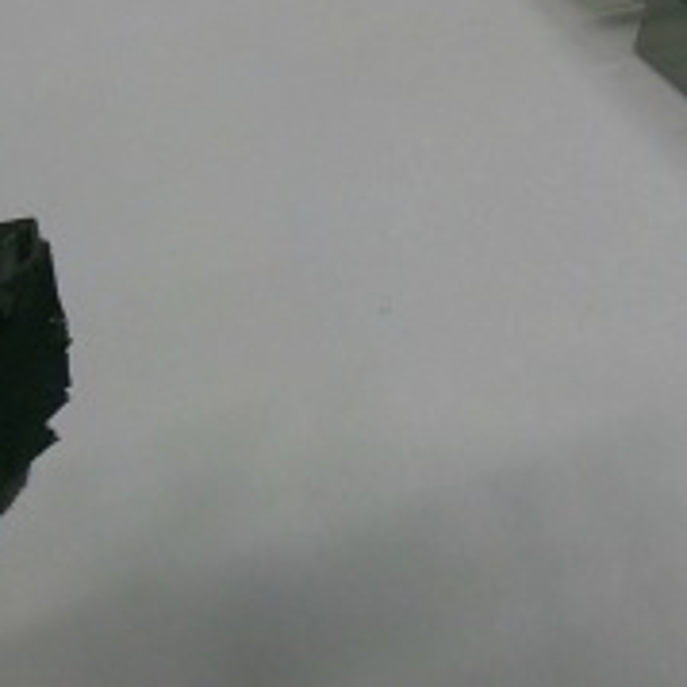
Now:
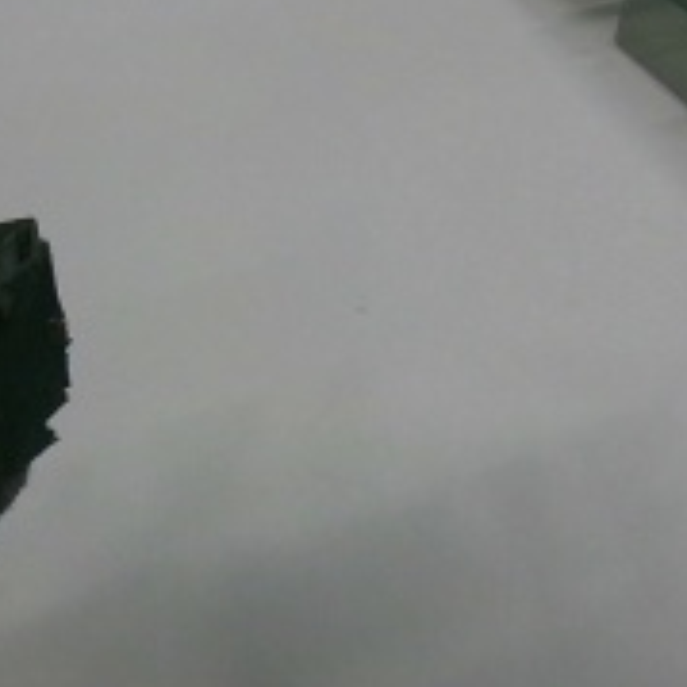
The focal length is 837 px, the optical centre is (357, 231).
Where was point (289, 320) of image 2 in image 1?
[312, 318]
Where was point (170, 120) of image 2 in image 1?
[195, 121]
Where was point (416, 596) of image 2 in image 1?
[437, 591]
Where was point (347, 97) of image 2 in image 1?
[369, 101]
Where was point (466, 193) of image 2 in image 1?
[486, 197]
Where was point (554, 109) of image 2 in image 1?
[573, 115]
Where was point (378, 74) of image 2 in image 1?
[399, 78]
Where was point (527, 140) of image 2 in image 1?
[547, 145]
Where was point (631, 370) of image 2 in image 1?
[650, 373]
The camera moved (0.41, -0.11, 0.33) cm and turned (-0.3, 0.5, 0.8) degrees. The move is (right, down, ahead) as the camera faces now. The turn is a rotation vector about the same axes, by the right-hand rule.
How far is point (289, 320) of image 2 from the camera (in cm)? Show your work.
Match in image 1: (312, 318)
Lens distortion: small
With the camera's turn undone = (312, 318) rotated by (0.3, -0.5, -0.8) degrees = (306, 314)
Shift in x = 306 − 289 = 17 px
Pixels from centre = 306 − 357 = -51 px
Depth = (focal length × move right − pixels from centre × move ahead) ÷ shift = (837 × 0.41 − (-51) × 0.33) ÷ 17 = (343.17 − (-16.83)) ÷ 17 = 360 ÷ 17 = 21.2 cm
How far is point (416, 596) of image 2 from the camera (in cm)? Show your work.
Match in image 1: (437, 591)
Lens distortion: small
With the camera's turn undone = (437, 591) rotated by (0.3, -0.5, -0.8) degrees = (434, 584)
Shift in x = 434 − 416 = 18 px
Pixels from centre = 434 − 357 = 77 px
Depth = (focal length × move right − pixels from centre × move ahead) ÷ shift = (837 × 0.41 − 77 × 0.33) ÷ 18 = (343.17 − 25.41) ÷ 18 = 317.76 ÷ 18 = 17.7 cm
